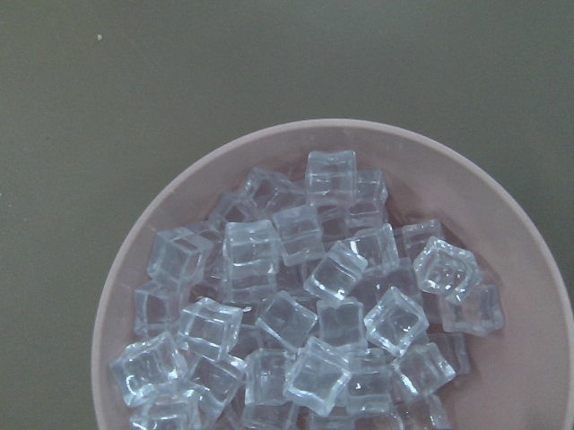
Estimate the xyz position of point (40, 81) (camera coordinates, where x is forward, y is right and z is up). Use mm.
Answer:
(287, -170, 94)

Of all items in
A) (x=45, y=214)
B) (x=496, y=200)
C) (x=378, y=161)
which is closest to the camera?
(x=496, y=200)

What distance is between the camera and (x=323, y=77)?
283mm

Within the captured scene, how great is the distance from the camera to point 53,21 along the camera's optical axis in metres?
0.29

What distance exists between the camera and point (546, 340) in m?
0.18

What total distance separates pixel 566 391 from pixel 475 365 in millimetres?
49

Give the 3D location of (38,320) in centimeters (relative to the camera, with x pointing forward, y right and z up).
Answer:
(27.1, -16.3, -6.7)

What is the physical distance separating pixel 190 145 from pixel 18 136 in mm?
119

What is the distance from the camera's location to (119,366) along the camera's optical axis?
0.19 meters

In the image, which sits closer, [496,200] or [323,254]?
[496,200]

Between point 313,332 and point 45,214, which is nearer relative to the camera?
point 313,332

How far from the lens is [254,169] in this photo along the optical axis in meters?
0.20

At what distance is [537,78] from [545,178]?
0.225ft

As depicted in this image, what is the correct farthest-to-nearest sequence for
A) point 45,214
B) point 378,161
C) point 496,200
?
point 45,214 → point 378,161 → point 496,200

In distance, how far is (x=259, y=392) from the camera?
0.668ft

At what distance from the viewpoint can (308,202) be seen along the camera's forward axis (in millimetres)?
207

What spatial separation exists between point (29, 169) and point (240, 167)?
17.7 centimetres

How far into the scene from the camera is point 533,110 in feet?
0.91

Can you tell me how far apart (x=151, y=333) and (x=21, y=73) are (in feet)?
0.71

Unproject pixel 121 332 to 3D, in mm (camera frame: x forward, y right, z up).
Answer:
(190, -75, -53)

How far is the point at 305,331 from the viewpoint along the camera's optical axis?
0.20 meters

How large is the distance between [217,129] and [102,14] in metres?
0.12

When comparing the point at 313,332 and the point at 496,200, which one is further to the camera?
the point at 313,332
